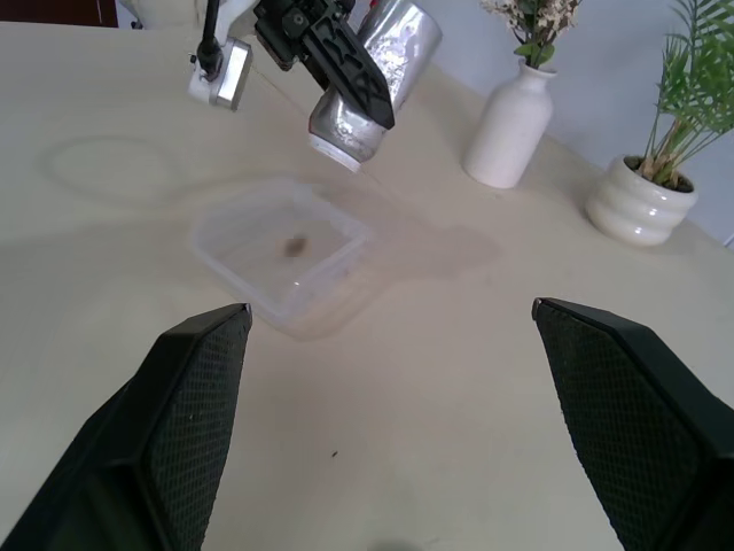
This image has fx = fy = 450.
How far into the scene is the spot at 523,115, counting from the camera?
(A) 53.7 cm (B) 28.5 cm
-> (A) 53.7 cm
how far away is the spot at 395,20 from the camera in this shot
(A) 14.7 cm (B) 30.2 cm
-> (B) 30.2 cm
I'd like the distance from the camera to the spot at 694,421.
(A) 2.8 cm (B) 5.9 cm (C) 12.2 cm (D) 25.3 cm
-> (B) 5.9 cm
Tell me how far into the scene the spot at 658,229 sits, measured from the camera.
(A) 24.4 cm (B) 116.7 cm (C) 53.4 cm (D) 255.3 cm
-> (C) 53.4 cm
